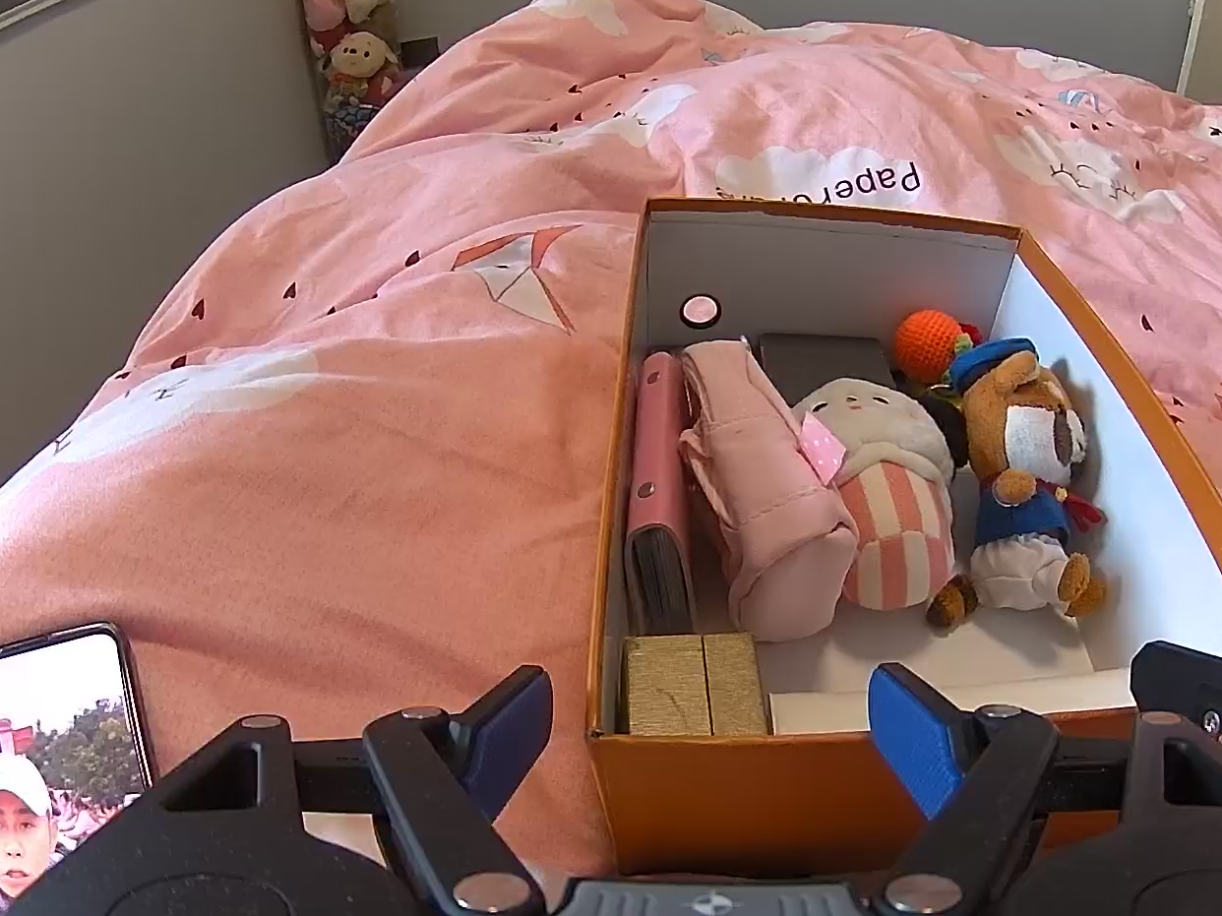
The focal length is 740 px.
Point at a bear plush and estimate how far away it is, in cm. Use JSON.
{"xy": [1021, 476], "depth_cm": 28.6}
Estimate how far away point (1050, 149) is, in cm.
64.8
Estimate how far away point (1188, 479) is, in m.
0.237
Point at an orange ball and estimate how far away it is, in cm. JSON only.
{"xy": [925, 335], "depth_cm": 38.1}
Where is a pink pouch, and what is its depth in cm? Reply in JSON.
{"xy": [765, 495], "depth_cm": 24.5}
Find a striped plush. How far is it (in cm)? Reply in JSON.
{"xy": [890, 495], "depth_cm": 28.4}
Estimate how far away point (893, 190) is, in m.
0.526
